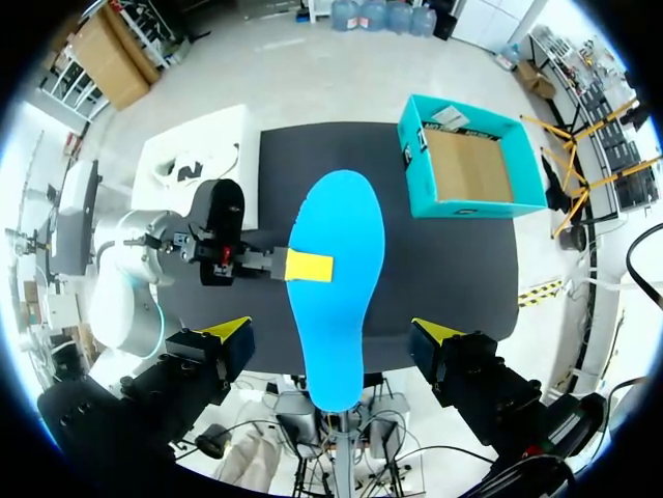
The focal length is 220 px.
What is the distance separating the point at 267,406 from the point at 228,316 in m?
1.205

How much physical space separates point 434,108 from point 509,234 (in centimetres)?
45.0

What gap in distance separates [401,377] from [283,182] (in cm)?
126.3

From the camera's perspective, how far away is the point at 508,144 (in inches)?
19.89

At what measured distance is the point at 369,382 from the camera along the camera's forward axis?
1.106m

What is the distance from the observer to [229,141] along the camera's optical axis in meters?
0.518

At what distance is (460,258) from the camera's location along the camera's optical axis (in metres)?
0.536

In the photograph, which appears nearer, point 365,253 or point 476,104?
point 365,253

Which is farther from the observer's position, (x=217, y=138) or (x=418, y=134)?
(x=217, y=138)

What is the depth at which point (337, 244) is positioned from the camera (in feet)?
0.642

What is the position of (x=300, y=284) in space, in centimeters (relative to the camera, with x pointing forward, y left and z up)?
(19.2, 2.9, -3.6)

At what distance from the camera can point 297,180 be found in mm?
566

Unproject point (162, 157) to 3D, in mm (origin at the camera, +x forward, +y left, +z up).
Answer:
(487, 531, 271)

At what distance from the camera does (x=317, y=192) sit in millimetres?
202

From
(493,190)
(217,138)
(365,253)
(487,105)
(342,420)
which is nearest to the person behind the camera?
(365,253)

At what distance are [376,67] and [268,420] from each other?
301.8cm

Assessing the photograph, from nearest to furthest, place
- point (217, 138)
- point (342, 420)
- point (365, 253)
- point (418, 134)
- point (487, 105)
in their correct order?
point (365, 253) → point (418, 134) → point (217, 138) → point (342, 420) → point (487, 105)

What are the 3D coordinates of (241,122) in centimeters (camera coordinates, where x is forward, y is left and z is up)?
(43.3, 21.8, 29.0)

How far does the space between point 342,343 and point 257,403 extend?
1.592 m

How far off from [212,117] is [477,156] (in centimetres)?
78.5

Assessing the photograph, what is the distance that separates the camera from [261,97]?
1.454 metres

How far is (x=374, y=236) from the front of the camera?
0.197m
